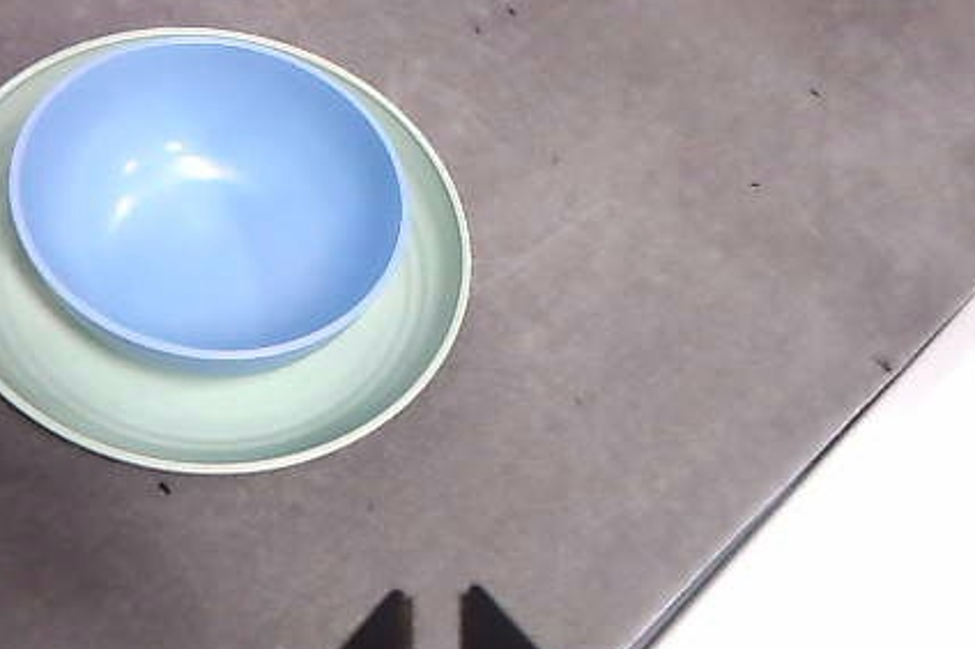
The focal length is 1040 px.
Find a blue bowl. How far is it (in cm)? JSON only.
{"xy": [208, 196], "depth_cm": 43.0}
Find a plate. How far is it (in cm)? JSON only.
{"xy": [123, 403], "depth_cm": 37.9}
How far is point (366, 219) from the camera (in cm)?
42.2
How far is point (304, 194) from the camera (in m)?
0.43
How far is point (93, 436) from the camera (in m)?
0.37
